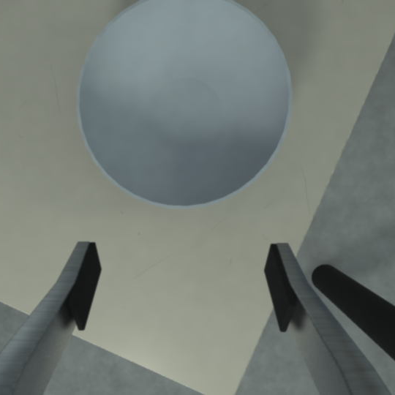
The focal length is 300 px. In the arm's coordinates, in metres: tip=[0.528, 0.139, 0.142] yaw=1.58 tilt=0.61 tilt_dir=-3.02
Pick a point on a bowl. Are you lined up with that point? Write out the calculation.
Bowl: at (184, 101)
Going straight down, the gripper lands at: (198, 213)
Gap right in the picture ≈ -0.016 m
Gap up in the picture ≈ 0.120 m
Picture right, in the arm's axes = (cos(yaw), sin(yaw)) = (cos(1.58), sin(1.58)) = (-0.009, 1.000)
Picture up, in the arm's axes = (-sin(yaw), cos(yaw)) = (-1.000, -0.009)
Move = gap right × picture right + gap up × picture up = -0.016 × (-0.009, 1.000) + 0.120 × (-1.000, -0.009) = (-0.120, -0.017) m
Goal = tip + move = (0.528, 0.139) + (-0.120, -0.017) = (0.408, 0.122) m
Distance to move = √((-0.120)² + (-0.017)²) = 0.121 m
Lined up (within 0.02 m)? 0.121 ≥ 0.02, so no
